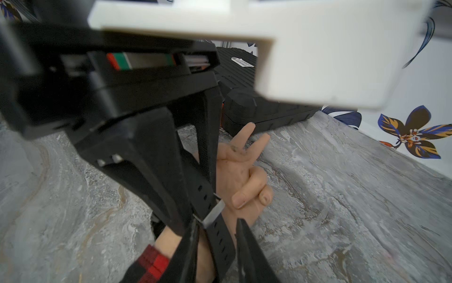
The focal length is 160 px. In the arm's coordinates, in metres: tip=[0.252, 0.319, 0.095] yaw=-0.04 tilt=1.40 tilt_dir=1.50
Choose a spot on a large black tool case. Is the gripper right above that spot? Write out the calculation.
Large black tool case: at (245, 107)
Spot straight below the gripper: (220, 228)
Gap right in the image ≈ 0.048 m
Gap up in the image ≈ 0.202 m
Image right, in the arm's axes = (cos(yaw), sin(yaw)) = (cos(-0.04), sin(-0.04)) = (0.999, -0.040)
Image up, in the arm's axes = (-sin(yaw), cos(yaw)) = (0.040, 0.999)
Move = gap right × image right + gap up × image up = 0.048 × (0.999, -0.040) + 0.202 × (0.040, 0.999) = (0.056, 0.200) m
New position = tip + move = (0.252, 0.319) + (0.056, 0.200) = (0.308, 0.519) m
Distance to move = √(0.056² + 0.200²) = 0.208 m
Lined up (within 0.02 m)? 0.208 ≥ 0.02, so no
